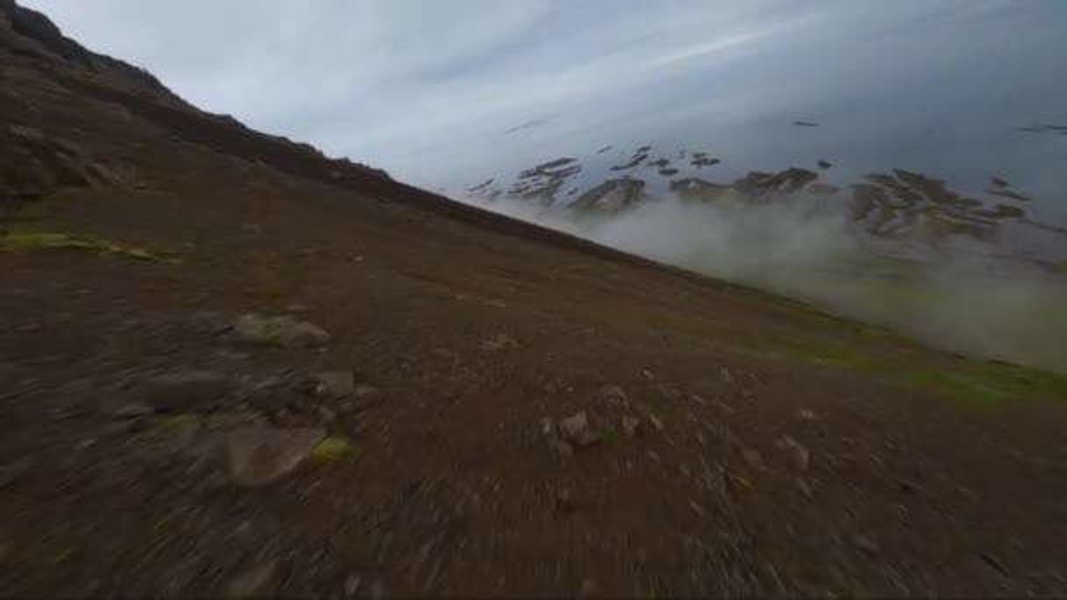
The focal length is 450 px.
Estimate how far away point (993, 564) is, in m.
4.881
